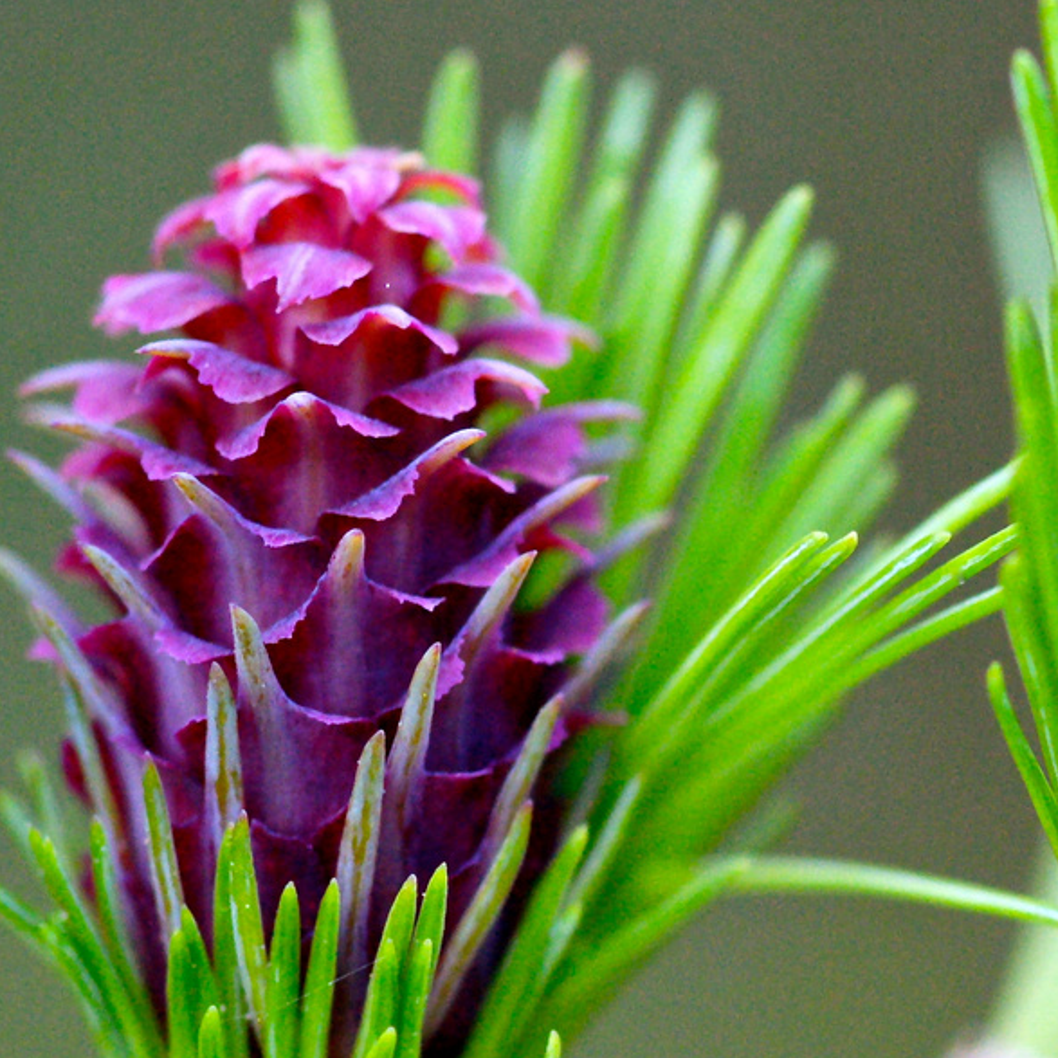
Q: is the camera less than 0.02 m away from the purple female cone near column 328, row 550
Answer in JSON.
A: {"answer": false}
Q: What's the distance between the spot at column 112, row 500 and the purple female cone near column 328, row 550? Report lengths in m. Answer in JSON.
A: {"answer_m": 0.005}
Q: What distance is the spot at column 1057, row 624 from the camera at? Report lengths in m. Answer in JSON.
A: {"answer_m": 0.043}
Q: Let me check the distance from the spot at column 1057, row 624 to the spot at column 474, row 640. Report lengths in m. Answer in JSON.
A: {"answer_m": 0.009}
Q: How far is the spot at column 112, row 500 from where the picture was taken? Report lengths in m. Answer in JSON.
A: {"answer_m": 0.048}
